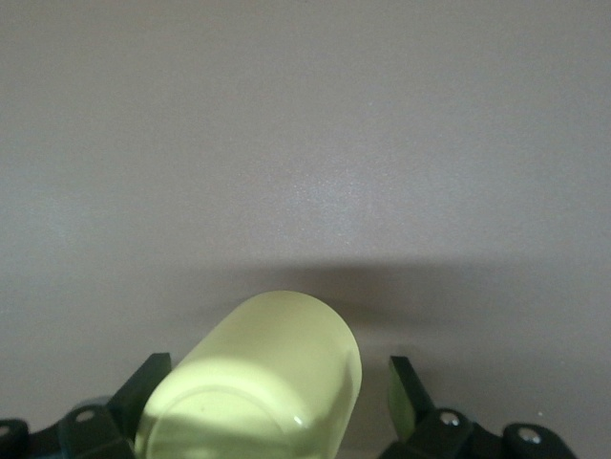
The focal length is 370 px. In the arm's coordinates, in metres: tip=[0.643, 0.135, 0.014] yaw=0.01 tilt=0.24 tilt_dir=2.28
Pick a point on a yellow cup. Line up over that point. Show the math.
Yellow cup: at (263, 383)
Where the gripper would land: (283, 365)
Offset right in the picture ≈ 0.008 m (measured in the arm's xy plane; from this camera angle, the point appears left of the landing spot)
Offset up in the picture ≈ 0.012 m (measured in the arm's xy plane; from this camera angle, the point appears below the landing spot)
Picture right, in the arm's axes = (cos(yaw), sin(yaw)) = (cos(0.01), sin(0.01)) = (1.000, 0.010)
Picture up, in the arm's axes = (-sin(yaw), cos(yaw)) = (-0.010, 1.000)
Move = offset right × picture right + offset up × picture up = 0.008 × (1.000, 0.010) + 0.012 × (-0.010, 1.000) = (0.008, 0.012) m
New position = tip + move = (0.643, 0.135) + (0.008, 0.012) = (0.651, 0.147) m
Distance to move = √(0.008² + 0.012²) = 0.014 m
Lined up to begin with (within 0.02 m)? 0.014 < 0.02, so yes
